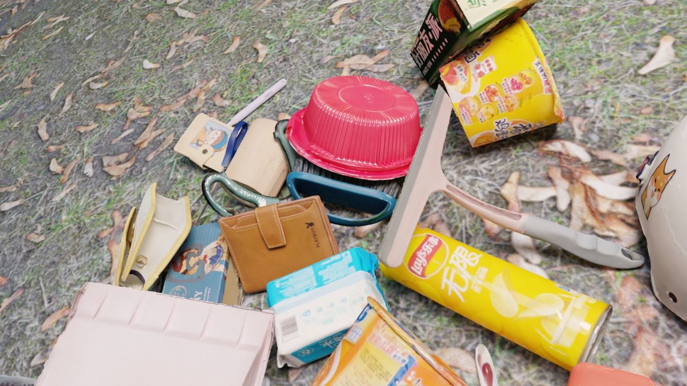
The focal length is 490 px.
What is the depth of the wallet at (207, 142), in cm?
79.3
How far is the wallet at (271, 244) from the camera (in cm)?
59.2
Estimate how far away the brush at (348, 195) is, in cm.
61.2
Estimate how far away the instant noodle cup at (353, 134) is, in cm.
63.4
